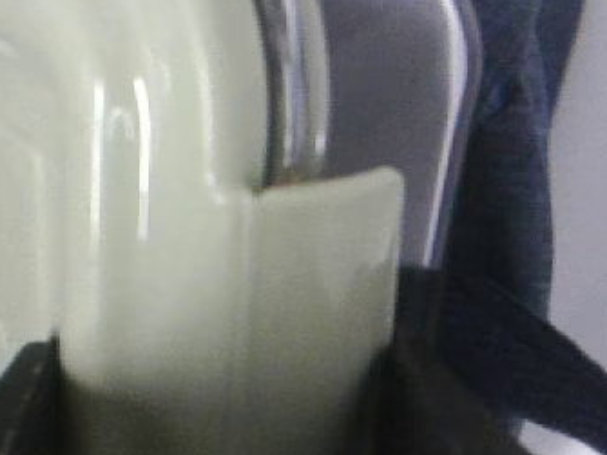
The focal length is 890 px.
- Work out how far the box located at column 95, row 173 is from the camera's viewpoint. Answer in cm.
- 9.3 cm
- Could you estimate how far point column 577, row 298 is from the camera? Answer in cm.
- 25.2 cm
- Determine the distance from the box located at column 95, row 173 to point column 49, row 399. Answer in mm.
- 27 mm
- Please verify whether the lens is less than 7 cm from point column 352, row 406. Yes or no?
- no
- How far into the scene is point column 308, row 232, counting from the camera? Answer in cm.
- 9.5 cm
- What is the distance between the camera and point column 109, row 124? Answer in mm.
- 91 mm
